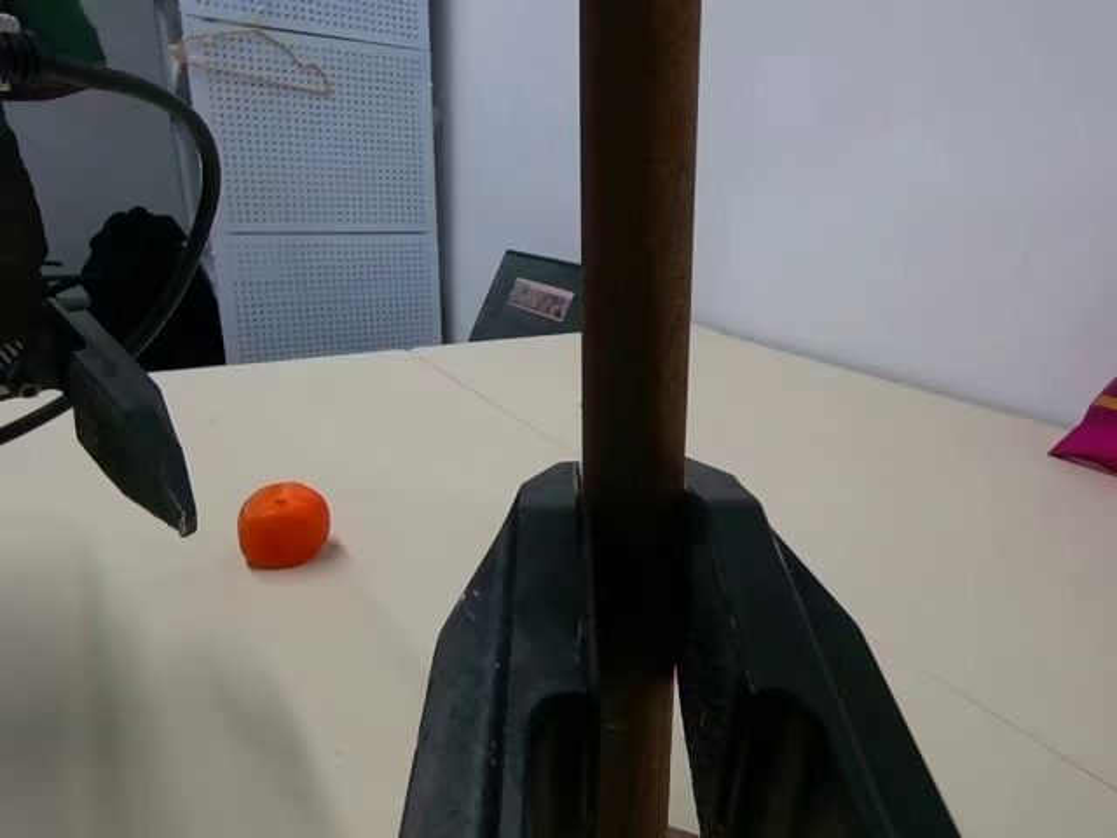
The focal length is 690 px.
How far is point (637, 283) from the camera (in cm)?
7.2
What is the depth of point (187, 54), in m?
1.12
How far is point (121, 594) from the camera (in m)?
0.29
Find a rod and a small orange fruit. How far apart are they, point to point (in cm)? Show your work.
Rod: pixel (637, 42), depth ≈ 6.6 cm
Small orange fruit: pixel (285, 519), depth ≈ 31.3 cm
Offset in the image plane ≈ 15.3 cm
Depth offset = 31.3 - 6.6 = 24.7 cm
Total distance = √(offset in the image plane² + depth offset²) = √(15.3² + 24.7²) = 29.1 cm
